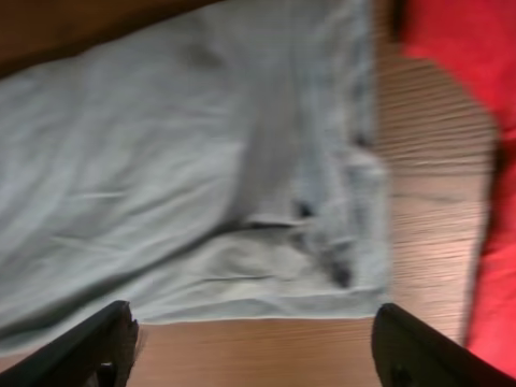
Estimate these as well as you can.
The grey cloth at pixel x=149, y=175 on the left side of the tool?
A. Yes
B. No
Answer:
A
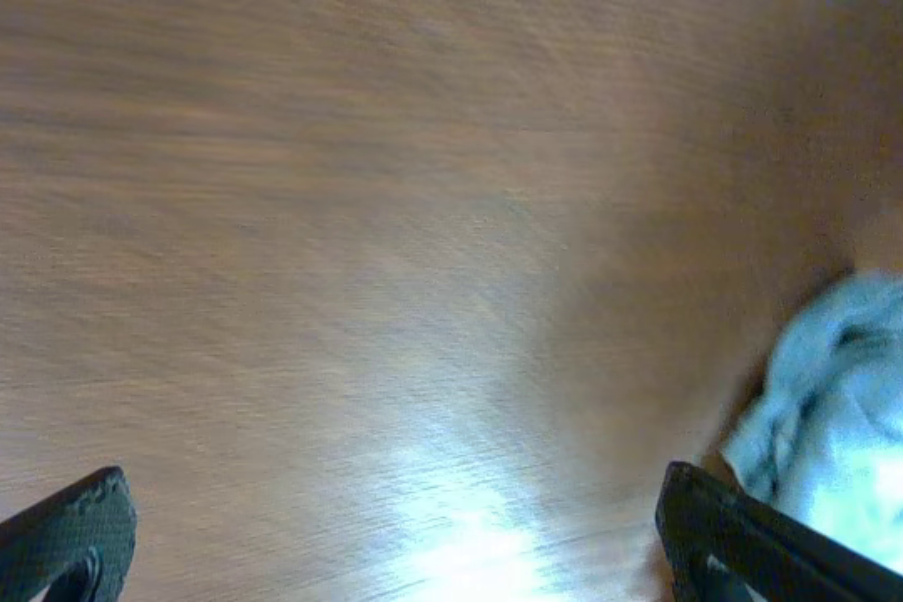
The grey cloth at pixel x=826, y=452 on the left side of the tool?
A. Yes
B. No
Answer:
B
